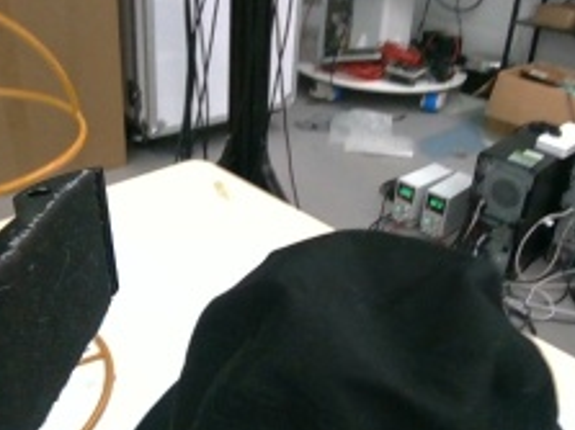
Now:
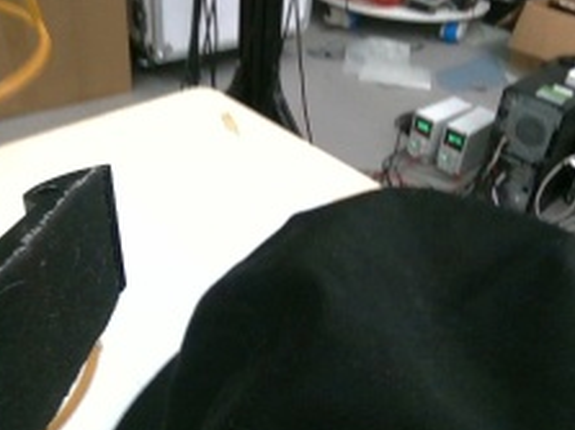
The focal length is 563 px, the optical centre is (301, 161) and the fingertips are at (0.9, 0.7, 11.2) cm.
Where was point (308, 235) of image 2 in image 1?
[281, 262]
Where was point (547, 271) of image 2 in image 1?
[451, 283]
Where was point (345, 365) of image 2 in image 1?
[301, 337]
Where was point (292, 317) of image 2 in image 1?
[267, 314]
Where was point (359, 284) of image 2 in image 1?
[315, 293]
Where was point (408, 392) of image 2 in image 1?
[344, 354]
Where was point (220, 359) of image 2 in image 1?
[215, 353]
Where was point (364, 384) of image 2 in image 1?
[314, 349]
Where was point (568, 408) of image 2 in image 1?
[454, 365]
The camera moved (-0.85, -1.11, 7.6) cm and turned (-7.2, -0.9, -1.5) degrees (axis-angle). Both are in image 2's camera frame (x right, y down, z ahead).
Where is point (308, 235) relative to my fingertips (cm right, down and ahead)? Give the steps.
Same point in image 1: (281, 262)
Lens distortion: small
Without the rotation = (281, 262) rotated by (7.2, 0.9, 1.5) degrees = (288, 190)
Shift in y = 190 − 235 = -45 px
Pixels from centre = 190 − 161 = 29 px
Depth = (focal length × move down − pixels from centre × move ahead) / shift = (563 × (-1.11) − 29 × 7.6) / (-45) = (-624.93 − 220.4) / (-45) = -845.33 / (-45) = 18.8 cm
Right of the camera = (x − centre x) × depth / focal length = (308 − 301) × 18.8 / 563 = 0.2 cm
Down from the camera = (y − centre y) × depth / focal length = (235 − 161) × 18.8 / 563 = 2.5 cm
From the fingertips = (right, down, depth) − fingertips = (0.2, 2.5, 18.8) − (0.9, 0.7, 11.2) = (-0.7, 1.8, 7.6) cm
Would closing now pinch that exact spot? no
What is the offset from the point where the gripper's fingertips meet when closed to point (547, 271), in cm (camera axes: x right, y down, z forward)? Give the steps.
Same point in image 1: (451, 283)
Lens distortion: small
Without the rotation = (451, 283) rotated by (7.2, 0.9, 1.5) degrees = (455, 215)
Shift in x = 455 − 547 = -92 px
Pixels from centre = 455 − 301 = 154 px
Depth = (focal length × move right − pixels from centre × move ahead) / shift = (563 × (-0.85) − 154 × 7.6) / (-92) = (-478.55 − 1170.4) / (-92) = -1648.95 / (-92) = 17.9 cm
Right of the camera = (x − centre x) × depth / focal length = (547 − 301) × 17.9 / 563 = 7.8 cm
Down from the camera = (y − centre y) × depth / focal length = (271 − 161) × 17.9 / 563 = 3.5 cm
From the fingertips = (right, down, depth) − fingertips = (7.8, 3.5, 17.9) − (0.9, 0.7, 11.2) = (6.9, 2.8, 6.7) cm
Would closing now pinch that exact spot? no
